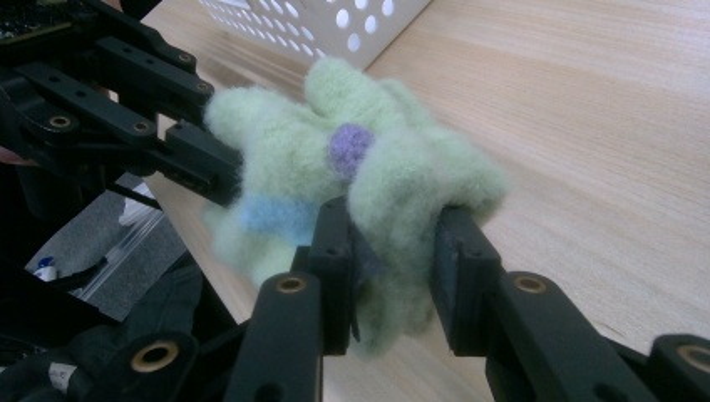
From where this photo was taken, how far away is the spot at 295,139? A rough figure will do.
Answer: ~10 cm
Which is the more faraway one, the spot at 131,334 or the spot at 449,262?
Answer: the spot at 131,334
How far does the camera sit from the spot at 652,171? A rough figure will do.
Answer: ~13 cm
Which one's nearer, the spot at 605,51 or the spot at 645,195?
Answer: the spot at 645,195
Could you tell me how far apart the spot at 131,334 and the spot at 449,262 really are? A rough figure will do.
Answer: ~32 cm
